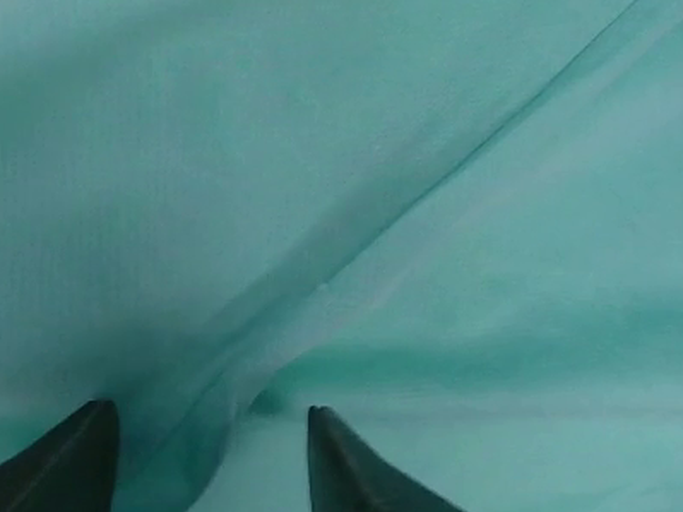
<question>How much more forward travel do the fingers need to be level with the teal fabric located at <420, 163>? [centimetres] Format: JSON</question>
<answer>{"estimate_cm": 5.7}</answer>
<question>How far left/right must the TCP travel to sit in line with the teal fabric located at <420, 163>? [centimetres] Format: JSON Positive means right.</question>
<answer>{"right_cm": 5.2}</answer>
